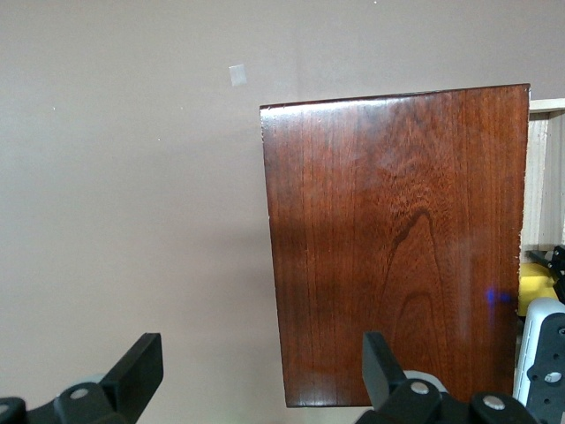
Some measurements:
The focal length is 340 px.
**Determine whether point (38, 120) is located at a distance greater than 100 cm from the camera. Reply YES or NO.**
NO

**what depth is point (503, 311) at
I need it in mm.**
Looks like 359 mm.

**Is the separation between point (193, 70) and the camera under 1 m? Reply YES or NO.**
YES

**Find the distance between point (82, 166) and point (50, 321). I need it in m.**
Straight line: 0.309 m.

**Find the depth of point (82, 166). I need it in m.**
Approximately 0.586 m.

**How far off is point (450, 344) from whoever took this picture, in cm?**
I'd say 37.1 cm.

